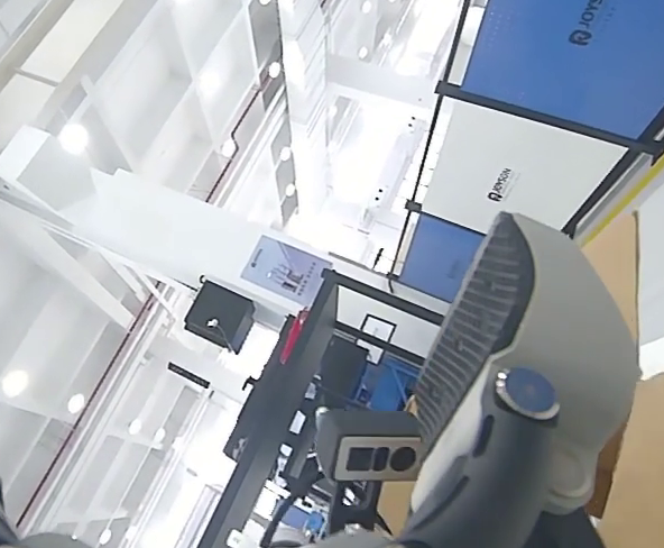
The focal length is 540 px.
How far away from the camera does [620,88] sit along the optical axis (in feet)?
9.162

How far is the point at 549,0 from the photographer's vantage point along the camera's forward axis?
8.198ft

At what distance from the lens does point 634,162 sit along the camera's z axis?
10.205 feet

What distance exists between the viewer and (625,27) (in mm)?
2489

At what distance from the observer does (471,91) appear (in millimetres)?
3174

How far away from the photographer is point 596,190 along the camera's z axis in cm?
341.1

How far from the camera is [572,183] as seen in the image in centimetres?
343.2
